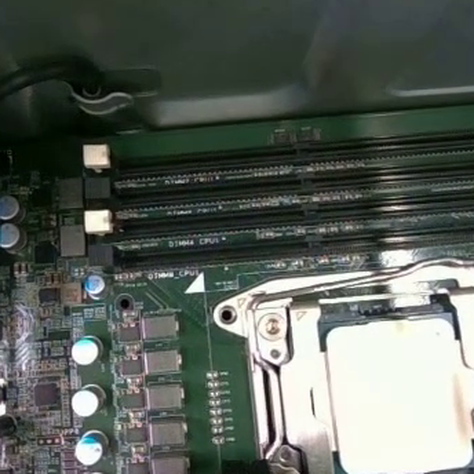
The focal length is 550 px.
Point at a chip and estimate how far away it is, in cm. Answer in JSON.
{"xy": [168, 396], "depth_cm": 16.1}
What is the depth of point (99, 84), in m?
0.157
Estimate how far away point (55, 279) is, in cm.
17.5
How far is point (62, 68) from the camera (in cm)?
14.4
